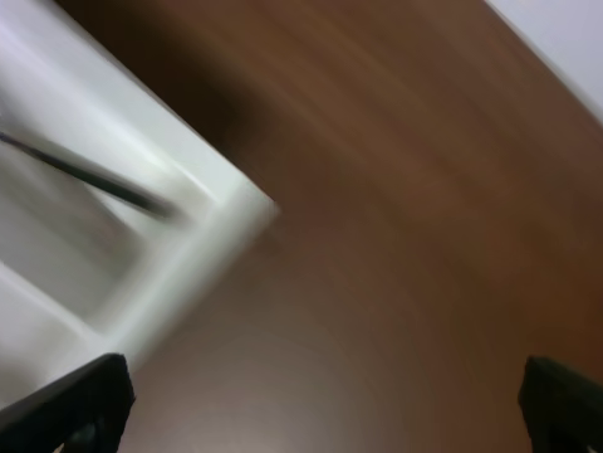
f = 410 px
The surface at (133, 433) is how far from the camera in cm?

Approx. 27.8 cm

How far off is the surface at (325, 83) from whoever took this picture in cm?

Approx. 27.3 cm

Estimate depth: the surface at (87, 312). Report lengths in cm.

Approx. 26.7 cm

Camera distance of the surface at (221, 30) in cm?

Approx. 26.3 cm

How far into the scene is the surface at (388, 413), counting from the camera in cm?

Approx. 29.7 cm

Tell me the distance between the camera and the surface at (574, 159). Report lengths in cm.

Approx. 29.8 cm

